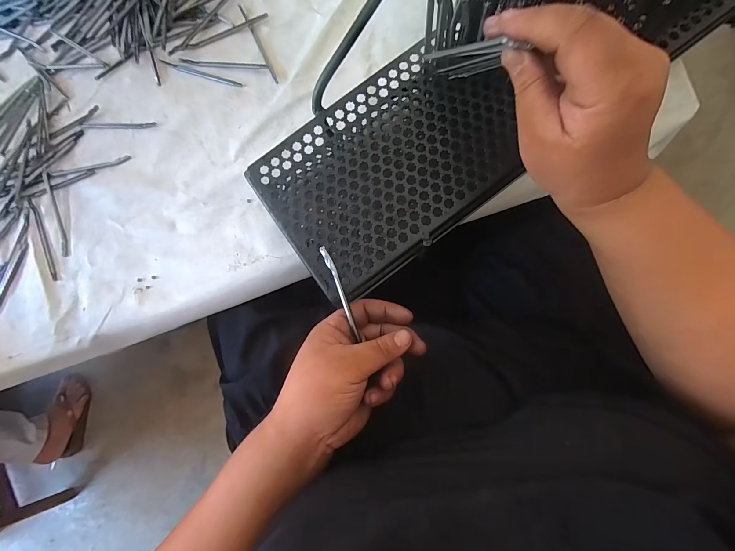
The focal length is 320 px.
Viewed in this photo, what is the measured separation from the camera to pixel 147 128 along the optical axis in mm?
419

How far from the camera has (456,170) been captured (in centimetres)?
27.4

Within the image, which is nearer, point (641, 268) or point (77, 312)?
point (641, 268)

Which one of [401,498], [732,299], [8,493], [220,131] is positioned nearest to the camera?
[401,498]

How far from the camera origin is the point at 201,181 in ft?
1.328

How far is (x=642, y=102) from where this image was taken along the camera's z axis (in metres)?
0.163

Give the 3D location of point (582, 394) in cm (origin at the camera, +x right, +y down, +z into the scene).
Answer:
(15.2, 8.4, 23.0)

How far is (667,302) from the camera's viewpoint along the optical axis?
217 millimetres

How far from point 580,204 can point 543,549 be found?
19.7cm

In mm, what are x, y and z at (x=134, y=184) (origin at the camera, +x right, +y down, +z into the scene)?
(-298, -117, 416)

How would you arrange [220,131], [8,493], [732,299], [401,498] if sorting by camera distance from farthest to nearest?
[8,493]
[220,131]
[732,299]
[401,498]

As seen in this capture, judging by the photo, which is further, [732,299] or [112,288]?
[112,288]

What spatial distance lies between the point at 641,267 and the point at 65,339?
607 mm

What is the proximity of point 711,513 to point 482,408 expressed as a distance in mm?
129

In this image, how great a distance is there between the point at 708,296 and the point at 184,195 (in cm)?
50.0

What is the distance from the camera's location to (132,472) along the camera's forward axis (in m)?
0.935

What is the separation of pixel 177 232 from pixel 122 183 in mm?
99

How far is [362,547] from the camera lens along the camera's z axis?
0.157 metres

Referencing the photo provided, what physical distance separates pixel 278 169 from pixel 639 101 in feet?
0.820

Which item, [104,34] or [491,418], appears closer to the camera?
[491,418]

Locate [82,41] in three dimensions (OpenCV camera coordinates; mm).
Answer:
(-383, -315, 437)

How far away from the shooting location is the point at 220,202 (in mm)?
400

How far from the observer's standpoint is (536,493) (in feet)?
0.535
